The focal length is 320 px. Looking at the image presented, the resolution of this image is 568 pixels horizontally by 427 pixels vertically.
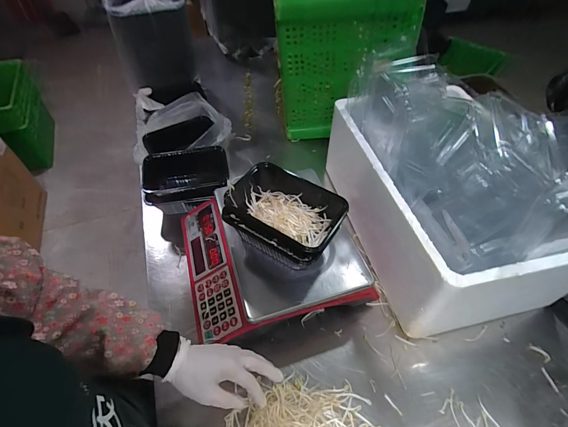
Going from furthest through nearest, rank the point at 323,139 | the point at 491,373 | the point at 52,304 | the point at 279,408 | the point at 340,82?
the point at 323,139, the point at 340,82, the point at 491,373, the point at 279,408, the point at 52,304

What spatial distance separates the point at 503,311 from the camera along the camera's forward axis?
584 mm

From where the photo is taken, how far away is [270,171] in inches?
22.64

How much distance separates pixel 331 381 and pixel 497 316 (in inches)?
13.02

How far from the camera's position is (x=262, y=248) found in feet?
1.864

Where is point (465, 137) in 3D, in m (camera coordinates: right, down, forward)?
(0.276, -0.115, 0.492)

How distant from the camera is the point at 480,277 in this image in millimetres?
437

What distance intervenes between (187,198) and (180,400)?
14.99 inches

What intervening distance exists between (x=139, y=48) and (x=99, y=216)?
3.833 feet

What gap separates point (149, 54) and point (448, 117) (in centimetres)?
79.9

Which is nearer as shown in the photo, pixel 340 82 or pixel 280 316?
pixel 280 316

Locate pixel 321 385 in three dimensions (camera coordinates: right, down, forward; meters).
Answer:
(0.061, 0.282, 0.531)

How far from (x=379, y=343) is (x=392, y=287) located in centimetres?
10.3

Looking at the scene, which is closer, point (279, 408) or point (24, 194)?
point (279, 408)

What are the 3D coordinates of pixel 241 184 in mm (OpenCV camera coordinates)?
(-75, -52, 573)

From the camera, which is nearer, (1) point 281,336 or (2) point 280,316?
(2) point 280,316

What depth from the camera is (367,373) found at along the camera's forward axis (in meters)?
0.547

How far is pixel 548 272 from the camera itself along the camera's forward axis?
0.457 meters

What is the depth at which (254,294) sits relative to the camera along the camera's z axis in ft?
1.733

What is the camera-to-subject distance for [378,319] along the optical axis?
1.987 feet

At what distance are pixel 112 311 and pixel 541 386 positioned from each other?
2.207ft

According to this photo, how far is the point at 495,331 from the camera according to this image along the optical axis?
1.951ft

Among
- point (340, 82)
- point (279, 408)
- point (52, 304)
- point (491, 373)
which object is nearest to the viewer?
point (52, 304)
